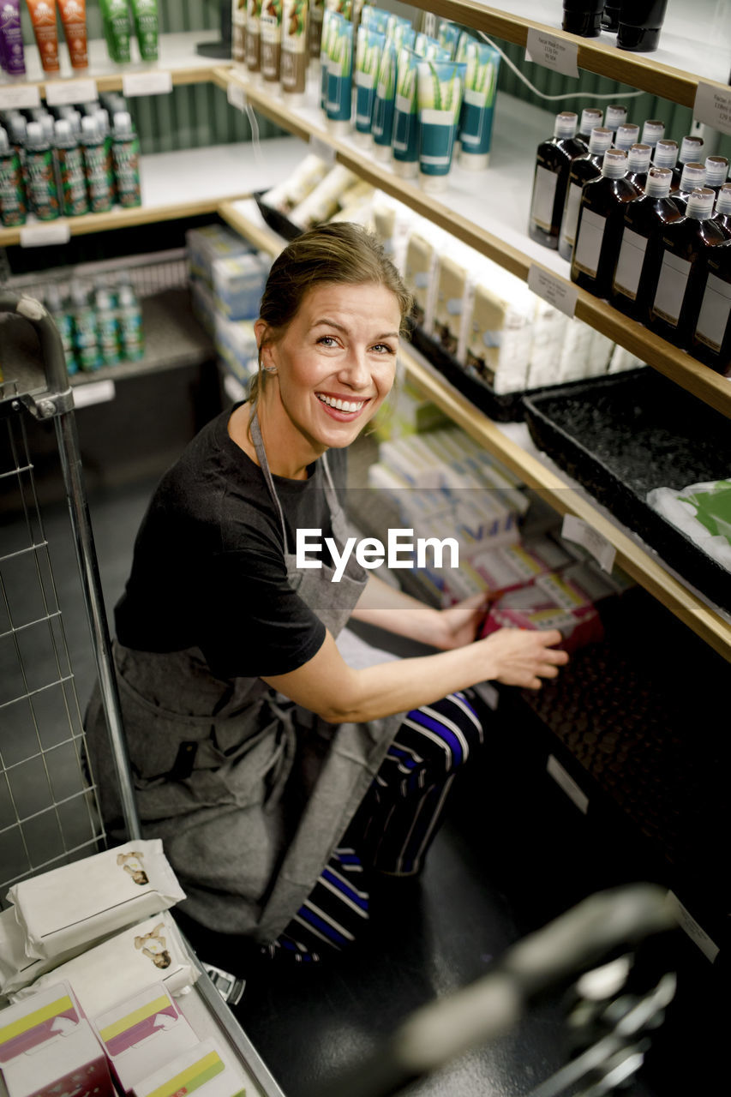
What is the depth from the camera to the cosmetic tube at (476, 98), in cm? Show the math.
Edge pixels: (484, 44), (470, 169)
True size across the line of sight ≈ 31.5 cm
Size in pixels = √((484 - 470)² + (169 - 44)²) = 126 px
Focal length ≈ 930 px
Depth = focal length × true size / size in pixels = 930 × 31.5 / 126 = 232.5 cm
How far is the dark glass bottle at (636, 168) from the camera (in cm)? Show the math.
Edge pixels: (643, 144), (638, 192)
True size across the line of sight ≈ 8.8 cm
Size in pixels = √((643 - 638)² + (192 - 144)²) = 48 px
Depth = focal length × true size / size in pixels = 930 × 8.8 / 48 = 170.5 cm
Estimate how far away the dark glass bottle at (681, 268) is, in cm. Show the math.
Edge pixels: (709, 189), (657, 335)
True size across the line of sight ≈ 25.8 cm
Size in pixels = √((709 - 657)² + (335 - 189)²) = 155 px
Depth = focal length × true size / size in pixels = 930 × 25.8 / 155 = 154.8 cm
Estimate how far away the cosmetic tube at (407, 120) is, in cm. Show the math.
Edge pixels: (405, 48), (405, 178)
True size across the line of sight ≈ 32.1 cm
Size in pixels = 178 - 48 = 130 px
Depth = focal length × true size / size in pixels = 930 × 32.1 / 130 = 229.6 cm
